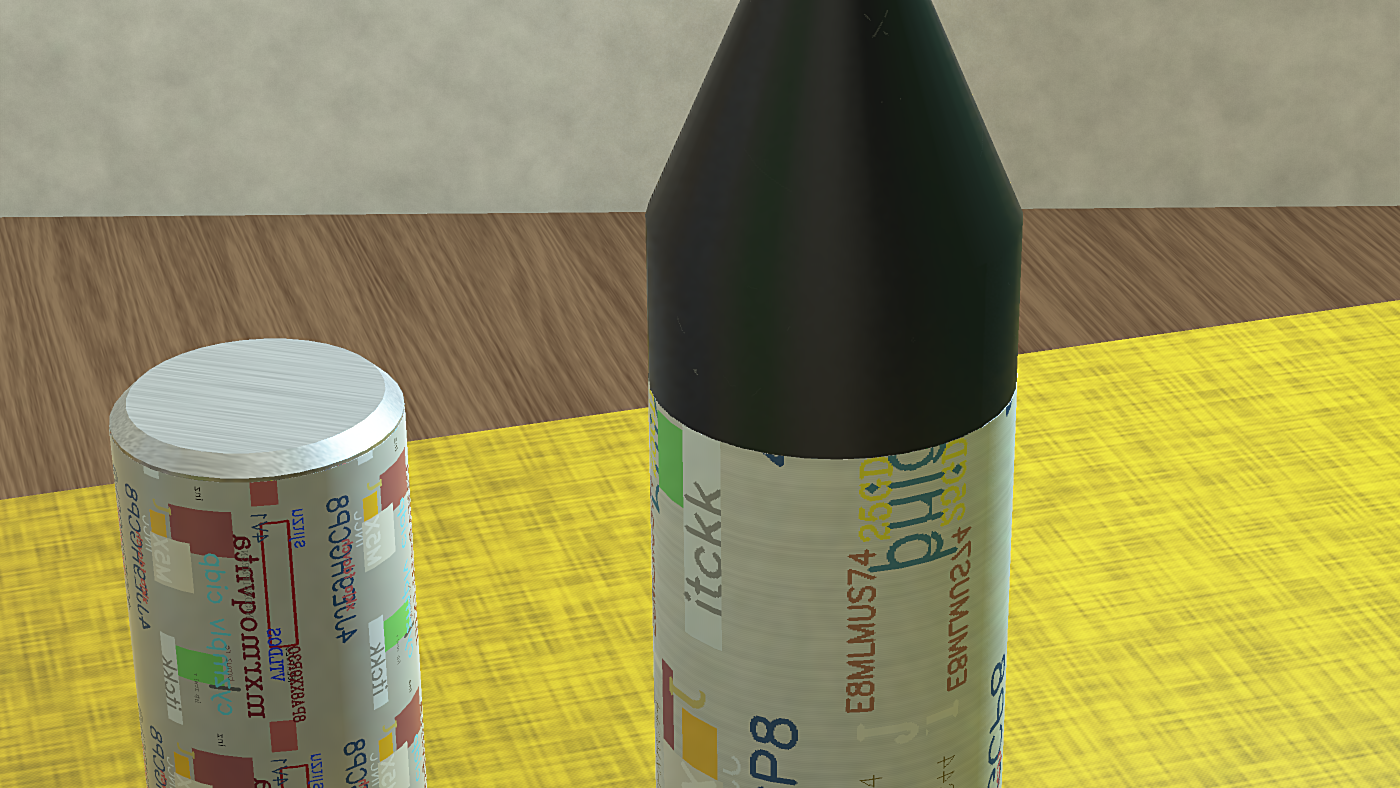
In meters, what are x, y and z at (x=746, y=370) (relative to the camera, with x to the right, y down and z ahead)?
(0.009, -0.005, 0.614)

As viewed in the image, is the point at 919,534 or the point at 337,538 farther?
the point at 337,538

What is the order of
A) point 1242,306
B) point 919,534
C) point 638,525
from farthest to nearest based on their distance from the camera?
1. point 1242,306
2. point 638,525
3. point 919,534

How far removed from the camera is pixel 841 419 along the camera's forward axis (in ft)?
2.013

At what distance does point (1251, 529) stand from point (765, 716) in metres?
0.292

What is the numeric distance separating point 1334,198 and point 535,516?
229.1 centimetres

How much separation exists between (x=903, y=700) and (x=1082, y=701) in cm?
18.3

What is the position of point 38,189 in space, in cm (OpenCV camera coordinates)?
(-64.7, -20.0, 309.0)

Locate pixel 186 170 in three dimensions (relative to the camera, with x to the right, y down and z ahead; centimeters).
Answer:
(-50.1, -21.8, 308.1)

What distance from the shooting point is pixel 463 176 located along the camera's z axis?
3.083 m

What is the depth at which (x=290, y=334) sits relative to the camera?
2855mm

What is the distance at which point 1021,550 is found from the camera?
89.0 centimetres

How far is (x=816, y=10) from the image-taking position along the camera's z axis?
59.9 cm

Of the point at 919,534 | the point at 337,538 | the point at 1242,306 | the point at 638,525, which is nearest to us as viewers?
the point at 919,534

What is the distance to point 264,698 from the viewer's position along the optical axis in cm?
70.6

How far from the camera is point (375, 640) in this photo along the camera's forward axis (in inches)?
28.10

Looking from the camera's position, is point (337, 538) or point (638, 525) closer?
point (337, 538)

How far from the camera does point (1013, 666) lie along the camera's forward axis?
83.4 cm

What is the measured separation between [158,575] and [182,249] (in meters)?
2.365

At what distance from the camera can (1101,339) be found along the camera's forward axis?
2.828m

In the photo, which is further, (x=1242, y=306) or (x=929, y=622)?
(x=1242, y=306)

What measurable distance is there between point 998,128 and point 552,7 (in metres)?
0.447

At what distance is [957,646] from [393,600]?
0.461 ft
